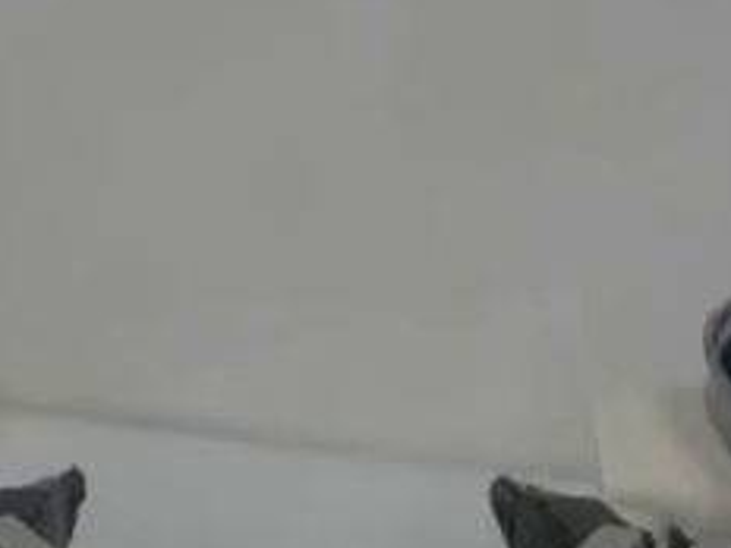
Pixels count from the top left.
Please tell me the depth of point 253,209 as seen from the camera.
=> 700 mm
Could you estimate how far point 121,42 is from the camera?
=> 673 mm
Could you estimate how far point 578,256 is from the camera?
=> 695 mm
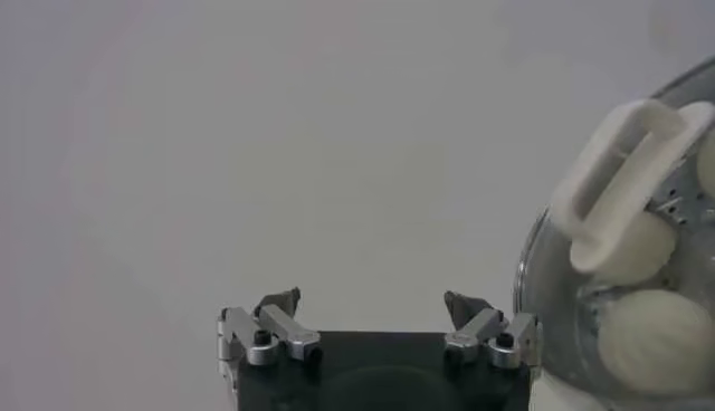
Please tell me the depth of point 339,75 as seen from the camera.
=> 592 mm
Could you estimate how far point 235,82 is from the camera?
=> 595 mm
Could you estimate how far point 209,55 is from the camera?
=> 587 mm
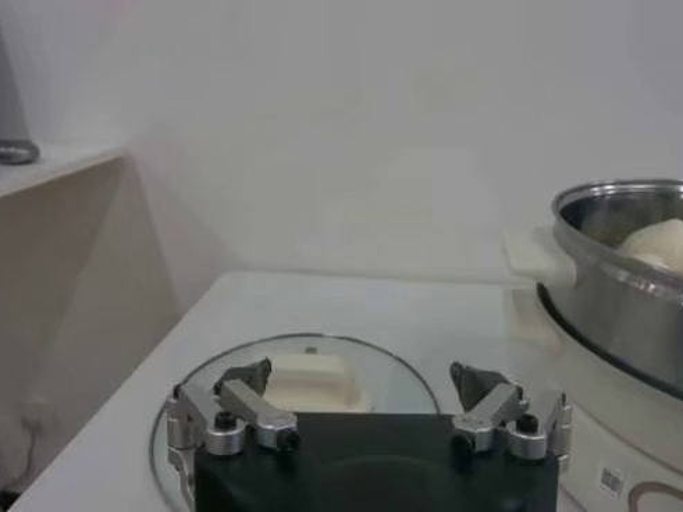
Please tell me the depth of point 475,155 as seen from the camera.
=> 664 mm
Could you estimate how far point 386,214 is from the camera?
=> 720 mm
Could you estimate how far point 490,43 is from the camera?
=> 606 mm
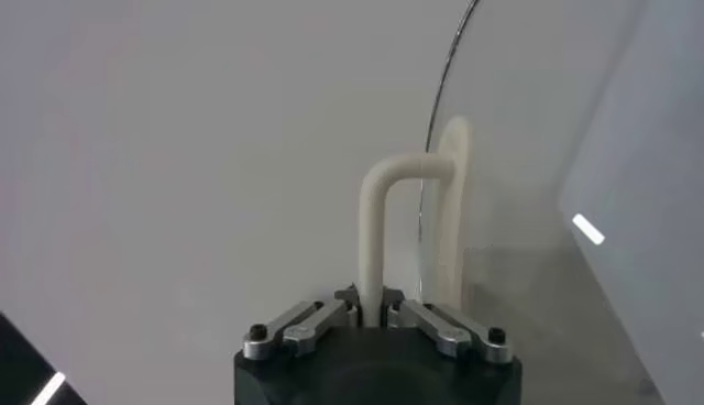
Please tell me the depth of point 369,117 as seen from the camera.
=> 578 mm
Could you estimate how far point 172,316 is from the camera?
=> 908 mm
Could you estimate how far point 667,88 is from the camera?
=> 405 mm
